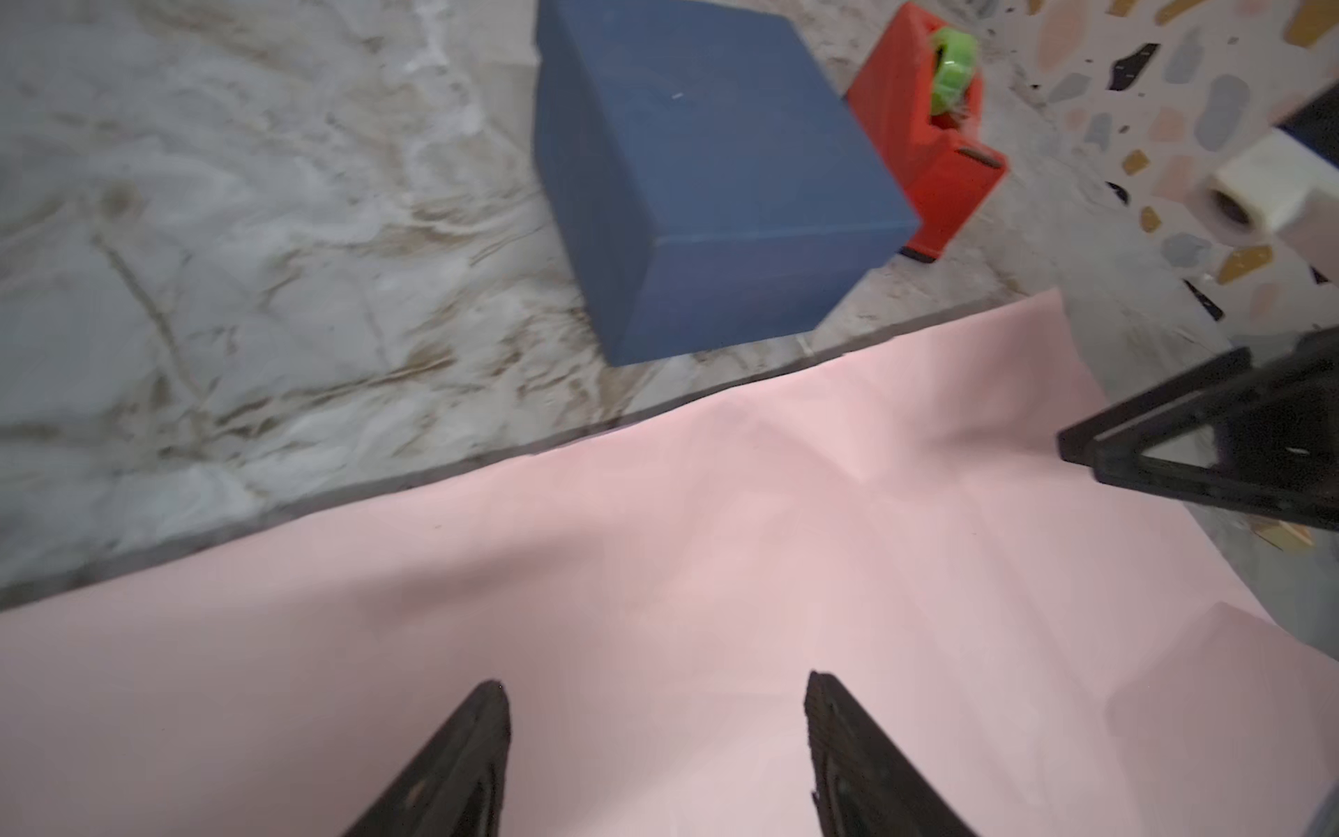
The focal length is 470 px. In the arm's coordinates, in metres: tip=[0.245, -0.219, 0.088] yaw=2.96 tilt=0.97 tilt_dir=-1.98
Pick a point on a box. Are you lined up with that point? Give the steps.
Box: pixel (711, 165)
Going straight down, the gripper lands at: (583, 708)
Error right in the image ≈ 0.020 m
Error up in the image ≈ 0.164 m
Image right, in the arm's axes = (cos(yaw), sin(yaw)) = (cos(2.96), sin(2.96)) = (-0.984, 0.181)
Image up, in the arm's axes = (-sin(yaw), cos(yaw)) = (-0.181, -0.984)
Move = error right × image right + error up × image up = 0.020 × (-0.984, 0.181) + 0.164 × (-0.181, -0.984) = (-0.049, -0.158) m
Target = tip + move = (0.245, -0.219) + (-0.049, -0.158) = (0.196, -0.377) m
Distance to move = √((-0.049)² + (-0.158)²) = 0.165 m
Lined up (within 0.02 m)? 0.165 ≥ 0.02, so no
